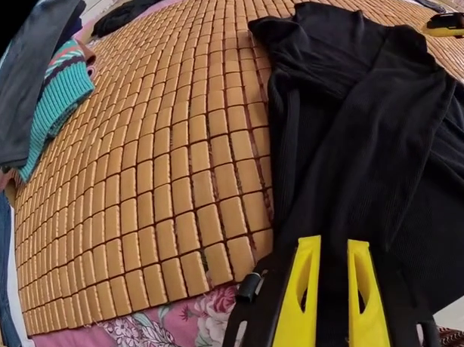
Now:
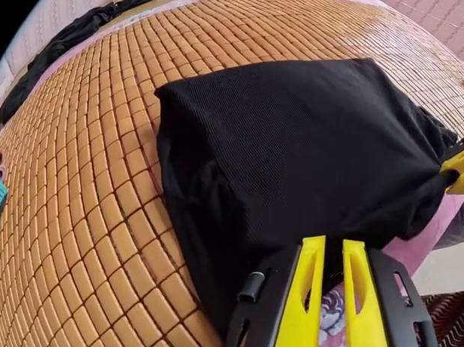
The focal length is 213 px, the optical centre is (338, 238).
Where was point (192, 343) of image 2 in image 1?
[225, 264]
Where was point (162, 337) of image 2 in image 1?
[199, 249]
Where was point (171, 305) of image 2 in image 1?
[221, 223]
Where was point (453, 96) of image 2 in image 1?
out of view
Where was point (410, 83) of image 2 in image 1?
out of view
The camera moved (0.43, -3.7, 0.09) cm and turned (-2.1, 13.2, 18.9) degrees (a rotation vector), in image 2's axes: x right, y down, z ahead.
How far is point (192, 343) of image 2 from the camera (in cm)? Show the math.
Same point in image 1: (225, 264)
Lens distortion: too large to triangulate
Depth by eye ≈ 14.6 cm
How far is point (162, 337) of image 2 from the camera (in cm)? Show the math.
Same point in image 1: (199, 249)
Lens distortion: too large to triangulate
Depth by eye ≈ 13.7 cm
